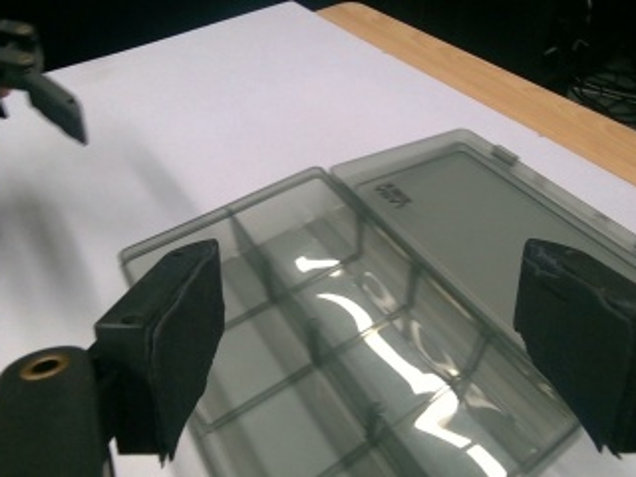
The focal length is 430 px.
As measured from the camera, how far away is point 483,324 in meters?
0.20

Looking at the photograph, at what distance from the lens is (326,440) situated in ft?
0.66

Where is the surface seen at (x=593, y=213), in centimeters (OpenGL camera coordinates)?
(18.8, 1.7, -28.8)

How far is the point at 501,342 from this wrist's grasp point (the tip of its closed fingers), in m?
0.11

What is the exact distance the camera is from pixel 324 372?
0.23 meters

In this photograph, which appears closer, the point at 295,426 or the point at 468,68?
the point at 295,426

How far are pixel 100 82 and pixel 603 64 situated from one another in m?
1.86

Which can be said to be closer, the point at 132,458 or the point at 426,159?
the point at 132,458

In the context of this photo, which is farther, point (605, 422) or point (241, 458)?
point (241, 458)

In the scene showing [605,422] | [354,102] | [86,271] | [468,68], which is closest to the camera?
[605,422]

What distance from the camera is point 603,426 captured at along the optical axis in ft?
0.22

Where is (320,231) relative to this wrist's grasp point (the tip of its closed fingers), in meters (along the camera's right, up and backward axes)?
(-0.010, 0.011, -0.182)

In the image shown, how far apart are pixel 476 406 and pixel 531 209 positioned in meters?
0.15

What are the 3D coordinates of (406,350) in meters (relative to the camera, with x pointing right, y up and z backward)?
(0.047, -0.060, -0.229)

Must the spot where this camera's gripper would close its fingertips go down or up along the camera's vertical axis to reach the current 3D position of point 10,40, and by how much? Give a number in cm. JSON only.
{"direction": "up", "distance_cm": 11.5}

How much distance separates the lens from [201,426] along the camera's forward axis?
211 millimetres

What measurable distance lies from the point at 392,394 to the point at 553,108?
0.34m

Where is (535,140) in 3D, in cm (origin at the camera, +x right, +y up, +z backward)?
(17.8, 8.0, -34.6)

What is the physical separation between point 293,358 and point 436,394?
75 mm

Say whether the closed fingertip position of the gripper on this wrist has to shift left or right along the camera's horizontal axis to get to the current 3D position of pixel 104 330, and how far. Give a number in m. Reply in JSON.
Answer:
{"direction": "left", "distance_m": 0.044}

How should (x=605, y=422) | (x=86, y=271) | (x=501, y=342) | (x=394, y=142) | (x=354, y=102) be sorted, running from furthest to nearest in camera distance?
(x=354, y=102) → (x=394, y=142) → (x=86, y=271) → (x=501, y=342) → (x=605, y=422)

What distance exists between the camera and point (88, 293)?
0.27m

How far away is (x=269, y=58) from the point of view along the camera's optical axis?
47.2 centimetres

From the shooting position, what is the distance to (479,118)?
373 mm

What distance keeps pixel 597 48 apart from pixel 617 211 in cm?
168.9

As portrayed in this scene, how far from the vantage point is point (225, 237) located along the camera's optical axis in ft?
0.88

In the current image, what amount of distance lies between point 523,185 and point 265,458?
9.85 inches
